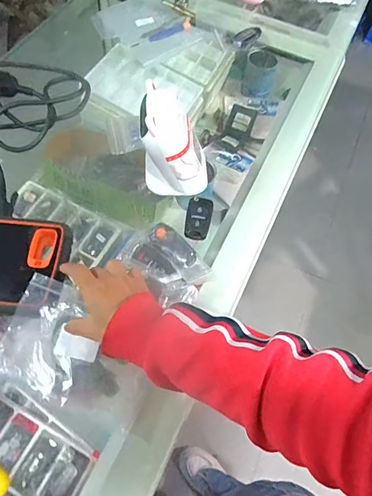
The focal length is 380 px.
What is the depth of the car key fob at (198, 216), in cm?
52.1
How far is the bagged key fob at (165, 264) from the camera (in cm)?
48.6
